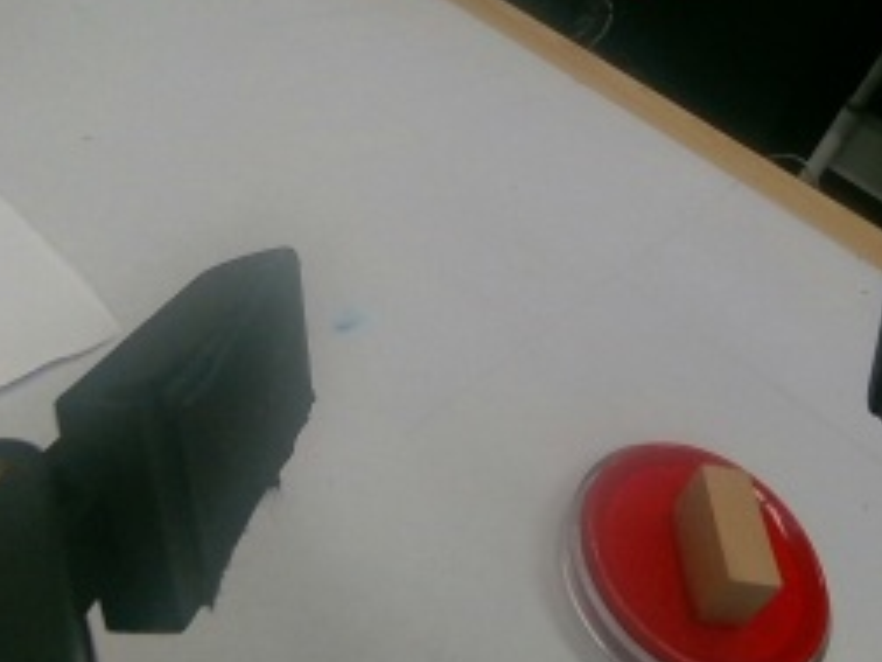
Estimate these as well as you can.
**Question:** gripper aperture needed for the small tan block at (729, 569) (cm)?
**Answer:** 2.4 cm

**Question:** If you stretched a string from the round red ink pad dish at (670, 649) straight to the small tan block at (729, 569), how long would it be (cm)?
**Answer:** 2.6 cm

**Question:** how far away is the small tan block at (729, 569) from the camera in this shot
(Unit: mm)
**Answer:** 186 mm

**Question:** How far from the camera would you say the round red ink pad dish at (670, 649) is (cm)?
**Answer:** 19.0 cm

